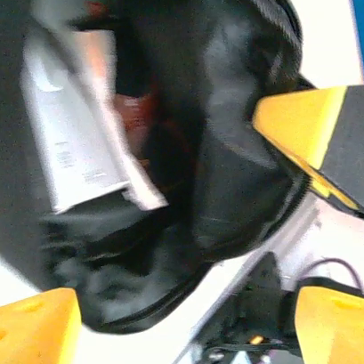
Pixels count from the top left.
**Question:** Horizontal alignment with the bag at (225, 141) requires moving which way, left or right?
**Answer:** Right.

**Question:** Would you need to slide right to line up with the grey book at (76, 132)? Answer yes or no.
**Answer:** No.

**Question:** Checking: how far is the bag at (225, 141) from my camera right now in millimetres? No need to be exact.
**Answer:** 185mm.

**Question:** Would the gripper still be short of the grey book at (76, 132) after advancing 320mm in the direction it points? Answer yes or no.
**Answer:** No.

